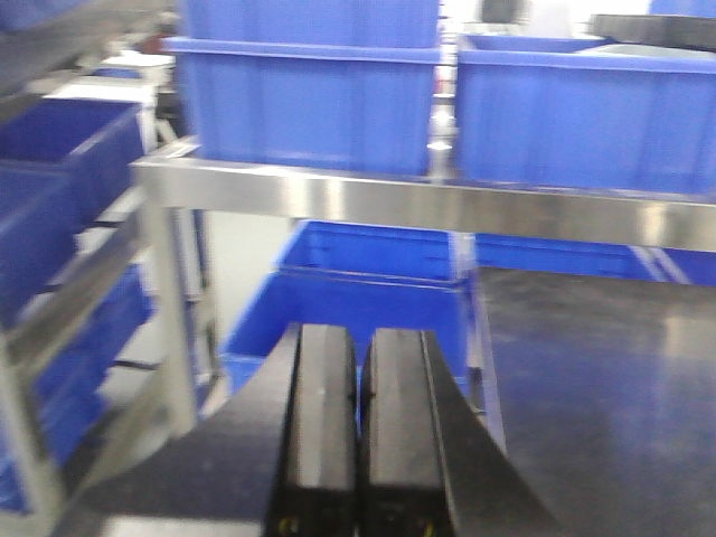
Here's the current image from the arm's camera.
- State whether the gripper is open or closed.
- Closed, or very nearly so
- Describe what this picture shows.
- A gripper with two dark fingers points towards metal racks and a shiny metal surface, with blue plastic bins on and below the racks.
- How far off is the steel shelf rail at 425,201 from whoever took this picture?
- 69.8 cm.
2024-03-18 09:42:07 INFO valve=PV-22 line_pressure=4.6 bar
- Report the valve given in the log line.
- PV-22
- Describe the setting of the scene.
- It looks like a storage or work area with metal shelving.
